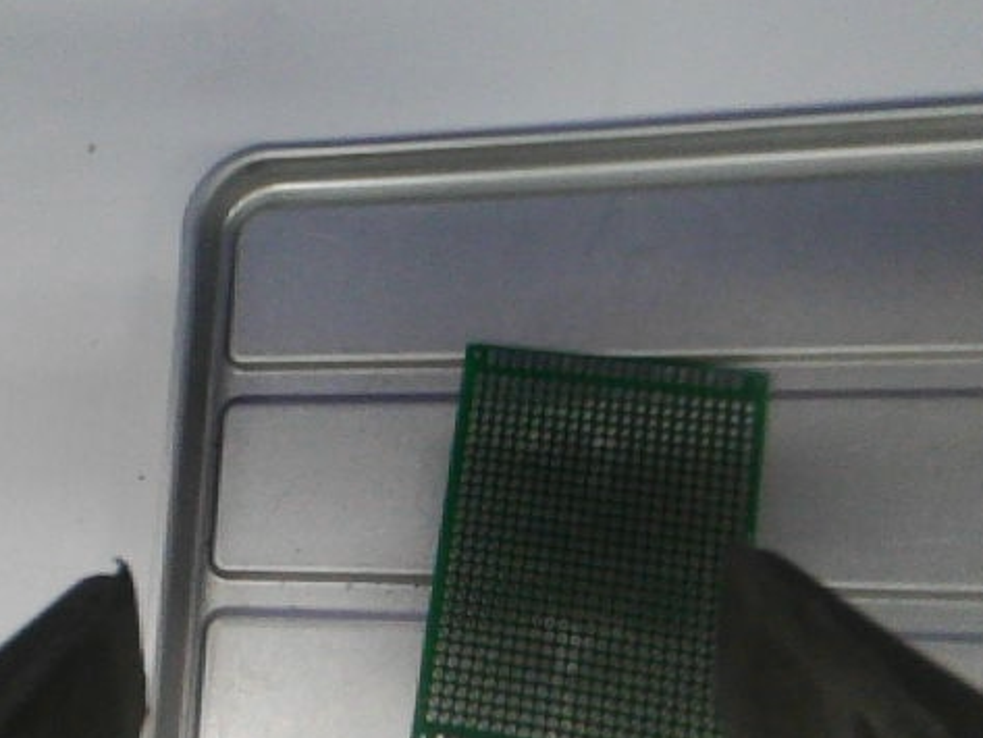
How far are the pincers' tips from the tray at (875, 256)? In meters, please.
0.139 m

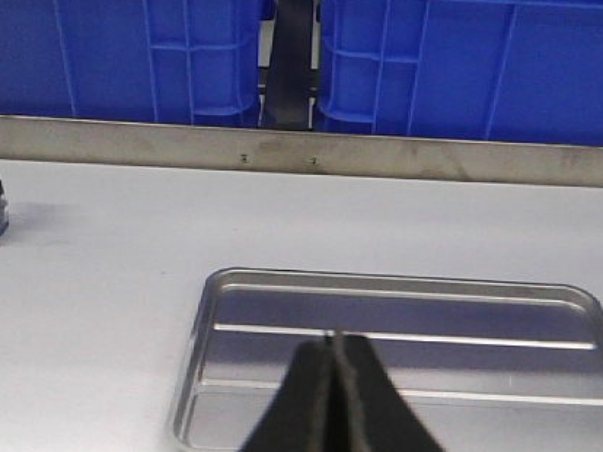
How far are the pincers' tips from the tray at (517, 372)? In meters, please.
0.296 m

